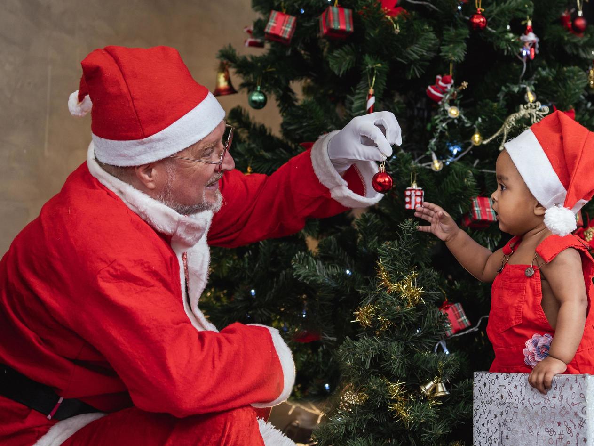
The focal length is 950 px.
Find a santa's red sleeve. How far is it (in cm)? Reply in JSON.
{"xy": [174, 344], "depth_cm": 139.6}
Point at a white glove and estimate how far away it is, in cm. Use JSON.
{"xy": [364, 140], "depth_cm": 173.5}
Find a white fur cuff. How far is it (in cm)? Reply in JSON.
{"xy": [284, 366], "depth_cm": 152.1}
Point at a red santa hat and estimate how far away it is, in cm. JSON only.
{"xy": [142, 103], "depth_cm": 152.6}
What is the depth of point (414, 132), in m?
2.206
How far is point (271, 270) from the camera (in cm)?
211.9
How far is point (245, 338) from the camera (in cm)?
149.3
